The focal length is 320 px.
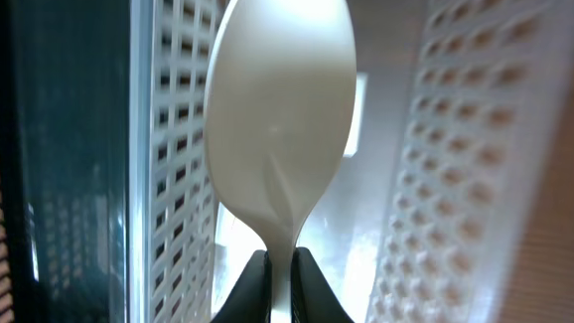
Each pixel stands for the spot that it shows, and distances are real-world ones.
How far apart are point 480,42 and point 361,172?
0.089 meters

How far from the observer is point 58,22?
175 millimetres

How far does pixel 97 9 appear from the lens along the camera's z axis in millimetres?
172

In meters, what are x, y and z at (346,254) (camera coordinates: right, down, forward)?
(0.037, 0.059, 0.207)

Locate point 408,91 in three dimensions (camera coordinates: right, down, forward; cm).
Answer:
(6.8, -3.9, 18.2)

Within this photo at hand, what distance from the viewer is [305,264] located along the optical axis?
0.274ft

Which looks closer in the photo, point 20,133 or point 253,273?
point 253,273

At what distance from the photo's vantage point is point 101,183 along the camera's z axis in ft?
0.646

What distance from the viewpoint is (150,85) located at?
4.08 inches

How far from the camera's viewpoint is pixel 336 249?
0.679ft

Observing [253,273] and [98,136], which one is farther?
[98,136]

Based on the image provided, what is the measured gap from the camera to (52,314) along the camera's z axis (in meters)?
0.224

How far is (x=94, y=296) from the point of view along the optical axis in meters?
0.218

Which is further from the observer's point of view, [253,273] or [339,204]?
[339,204]

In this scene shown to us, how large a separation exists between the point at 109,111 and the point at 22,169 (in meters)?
0.068

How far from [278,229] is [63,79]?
0.173m

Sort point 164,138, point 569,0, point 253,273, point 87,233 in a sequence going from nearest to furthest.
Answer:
point 253,273
point 164,138
point 569,0
point 87,233

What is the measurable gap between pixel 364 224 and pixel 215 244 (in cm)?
9.7

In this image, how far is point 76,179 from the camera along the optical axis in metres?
0.197

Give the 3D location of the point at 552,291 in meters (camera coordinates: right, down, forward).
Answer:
(0.164, 0.080, 0.206)

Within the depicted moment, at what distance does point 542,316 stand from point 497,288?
0.034 m

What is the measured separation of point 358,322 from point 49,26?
0.263 m

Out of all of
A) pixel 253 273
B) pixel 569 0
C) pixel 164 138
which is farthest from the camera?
pixel 569 0
